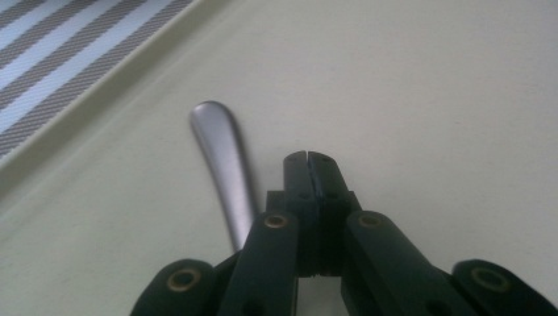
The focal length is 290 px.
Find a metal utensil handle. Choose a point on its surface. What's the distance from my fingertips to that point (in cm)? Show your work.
Where the fingertips would meet: at (303, 177), depth ≈ 11.4 cm
Metal utensil handle: at (221, 158), depth ≈ 11.9 cm
Ahead = object depth - fingertip depth = 11.9 - 11.4 = 0.5 cm
Right of the fingertips ≈ -3.3 cm
Down from the fingertips ≈ -0.7 cm
Distance = √(ahead² + right² + down²) = √(0.5² + (-3.3)² + (-0.7)²) = 3.4 cm
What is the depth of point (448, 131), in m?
0.13
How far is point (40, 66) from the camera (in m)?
0.14
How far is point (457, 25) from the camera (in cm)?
14.9
